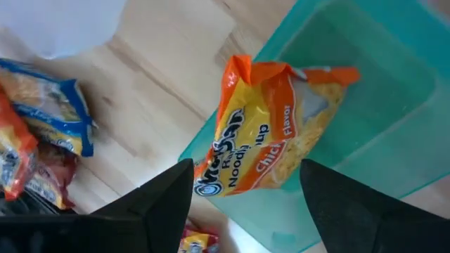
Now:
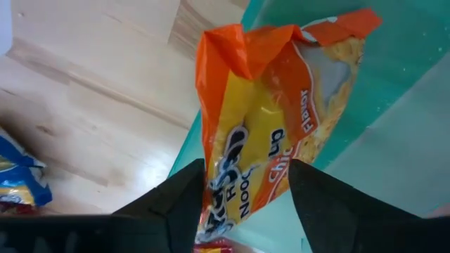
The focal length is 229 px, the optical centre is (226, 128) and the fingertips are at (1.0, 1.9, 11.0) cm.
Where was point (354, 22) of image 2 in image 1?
[341, 74]
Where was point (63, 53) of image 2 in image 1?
[141, 50]
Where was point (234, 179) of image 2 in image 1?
[230, 151]
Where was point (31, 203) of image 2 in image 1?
[79, 153]
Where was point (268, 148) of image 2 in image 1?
[256, 135]
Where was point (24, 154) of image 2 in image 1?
[87, 114]
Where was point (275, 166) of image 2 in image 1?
[262, 160]
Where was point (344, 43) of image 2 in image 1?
[327, 85]
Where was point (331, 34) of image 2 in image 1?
[321, 77]
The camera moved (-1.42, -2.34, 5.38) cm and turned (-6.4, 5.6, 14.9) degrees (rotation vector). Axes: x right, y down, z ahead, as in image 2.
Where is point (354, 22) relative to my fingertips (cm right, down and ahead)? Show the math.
Match in image 1: (341, 74)
Lens distortion: small
Without the rotation = (341, 74) rotated by (6.4, -5.6, -14.9) degrees = (298, 24)
Parallax in x = 298 - 354 = -56 px
Pixels from centre = 298 - 226 = 72 px
Depth = (focal length · move right - pixels from centre · move ahead) / parallax = (229 · (-1.42) - 72 · 5.38) / (-56) = (-325.18 - 387.36) / (-56) = -712.54 / (-56) = 12.7 cm
Right of the camera ≈ 7.2 cm
Down from the camera ≈ -6.0 cm
Offset = (right, down, depth) - fingertips = (7.2, -6.0, 12.7) - (1.0, 1.9, 11.0) = (6.2, -7.9, 1.7) cm
Between the fingers? no
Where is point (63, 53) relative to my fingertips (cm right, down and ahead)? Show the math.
Match in image 1: (141, 50)
Lens distortion: small
Without the rotation = (141, 50) rotated by (6.4, -5.6, -14.9) degrees = (88, 46)
Parallax in x = 88 - 63 = 25 px
Pixels from centre = 88 - 226 = -138 px
Depth = (focal length · move right - pixels from centre · move ahead) / parallax = (229 · (-1.42) - (-138) · 5.38) / 25 = (-325.18 - (-742.44)) / 25 = 417.26 / 25 = 16.7 cm
Right of the camera ≈ -12.1 cm
Down from the camera ≈ -5.6 cm
Offset = (right, down, depth) - fingertips = (-12.1, -5.6, 16.7) - (1.0, 1.9, 11.0) = (-13.1, -7.5, 5.7) cm
Between the fingers? no
